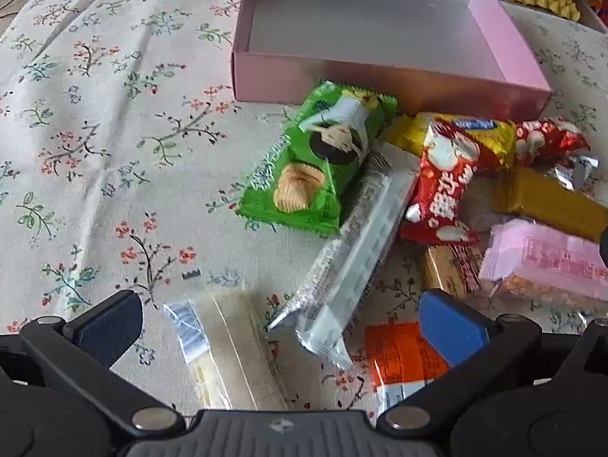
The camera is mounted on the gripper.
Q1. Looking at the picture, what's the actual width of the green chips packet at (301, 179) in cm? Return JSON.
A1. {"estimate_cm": 4.8}

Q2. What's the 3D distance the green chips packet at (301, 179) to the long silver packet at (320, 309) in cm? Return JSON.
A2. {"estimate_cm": 7.2}

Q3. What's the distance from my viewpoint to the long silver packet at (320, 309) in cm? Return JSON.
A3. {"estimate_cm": 20.2}

